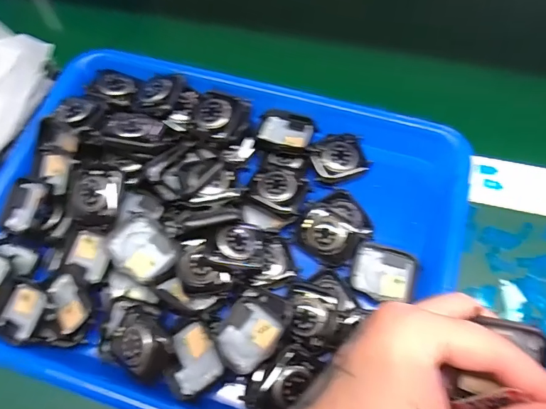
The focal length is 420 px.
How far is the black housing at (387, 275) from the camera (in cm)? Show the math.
Opposite edges: (350, 272), (416, 272)
Real size ≈ 4.6 cm
Apparent size = 416 - 350 = 66 px
Depth = focal length × real size / apparent size = 420 × 4.6 / 66 = 29.3 cm
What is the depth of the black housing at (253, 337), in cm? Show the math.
Opposite edges: (276, 295), (227, 367)
Real size ≈ 5.7 cm
Apparent size = √((276 - 227)² + (367 - 295)²) = 87 px
Depth = focal length × real size / apparent size = 420 × 5.7 / 87 = 27.5 cm
